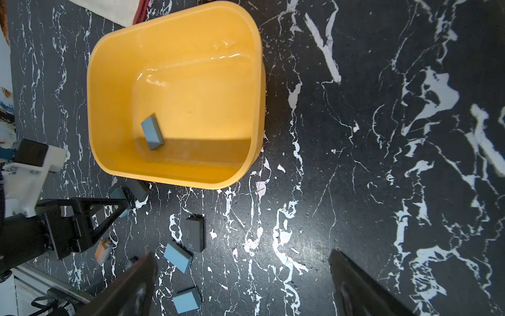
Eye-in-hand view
(1) Which way is the dark grey rectangular rubber eraser located at (150, 124) from the hand, and how far along each of the hand's axes?
Solution: left: 148 mm; up: 12 mm; forward: 200 mm
(2) what's the forward distance to the blue eraser located at (176, 255) from the fingertips along the gripper's axis
Solution: 118 mm
(3) The blue eraser located at (176, 255), left of the hand or right of it?
Solution: left
